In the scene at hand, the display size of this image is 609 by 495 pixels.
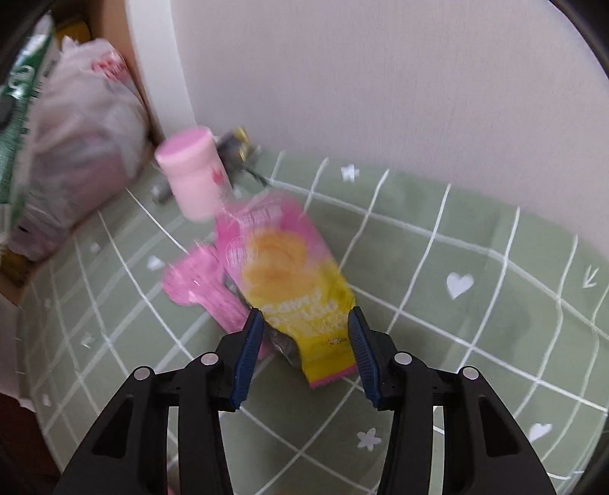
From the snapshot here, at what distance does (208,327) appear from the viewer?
0.385 ft

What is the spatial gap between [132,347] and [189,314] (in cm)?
4.5

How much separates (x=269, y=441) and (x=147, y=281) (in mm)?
120

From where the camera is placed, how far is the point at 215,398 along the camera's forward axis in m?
0.060

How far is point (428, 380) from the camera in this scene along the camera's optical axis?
0.061 metres

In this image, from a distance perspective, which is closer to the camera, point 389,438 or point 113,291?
point 389,438

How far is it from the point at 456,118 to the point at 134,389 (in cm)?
20.8

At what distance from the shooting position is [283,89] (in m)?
0.175

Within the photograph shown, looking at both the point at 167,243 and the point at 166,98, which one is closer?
the point at 167,243

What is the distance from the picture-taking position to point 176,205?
0.171m

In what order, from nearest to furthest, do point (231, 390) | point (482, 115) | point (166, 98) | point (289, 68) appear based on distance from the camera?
point (231, 390) < point (482, 115) < point (289, 68) < point (166, 98)

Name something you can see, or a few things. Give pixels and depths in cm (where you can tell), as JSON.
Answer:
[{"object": "green checked tablecloth", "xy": [476, 267]}, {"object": "pink-and-yellow snack wrapper", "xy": [289, 286]}, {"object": "pink packet", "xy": [206, 289], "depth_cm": 12.9}, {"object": "pink bottle", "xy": [194, 171], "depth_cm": 15.4}]

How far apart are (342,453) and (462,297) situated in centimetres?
9.6

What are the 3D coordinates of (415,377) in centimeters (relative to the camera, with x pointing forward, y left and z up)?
(6.2, -3.6, -3.9)

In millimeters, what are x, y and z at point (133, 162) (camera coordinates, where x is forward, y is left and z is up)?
(222, 211, 116)

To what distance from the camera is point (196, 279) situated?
13.2 cm

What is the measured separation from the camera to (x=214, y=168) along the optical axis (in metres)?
0.162

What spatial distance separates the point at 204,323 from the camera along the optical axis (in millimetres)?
119
